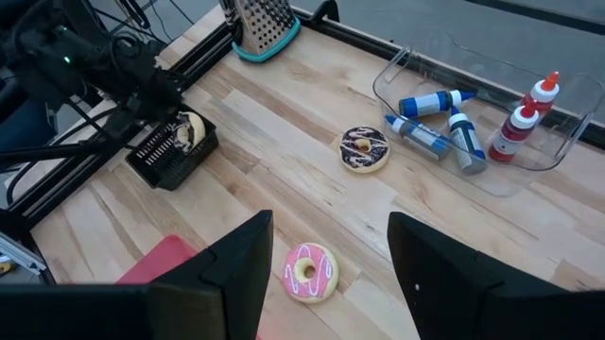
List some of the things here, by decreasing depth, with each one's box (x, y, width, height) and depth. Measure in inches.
metal box grater: [221, 0, 79, 61]; 25.8 in
black plastic basket: [126, 114, 92, 77]; 24.2 in
clear plastic bin: [373, 32, 230, 164]; 21.9 in
chocolate frosted donut: [339, 127, 50, 46]; 20.1 in
blue glue bottle: [399, 90, 76, 28]; 19.9 in
blue glue bottle: [385, 115, 65, 46]; 18.7 in
pink frosted donut: [282, 243, 56, 60]; 17.4 in
blue glue bottle: [448, 106, 39, 70]; 16.8 in
red and white bottle: [521, 72, 39, 45]; 16.0 in
red and white bottle: [489, 100, 51, 62]; 15.9 in

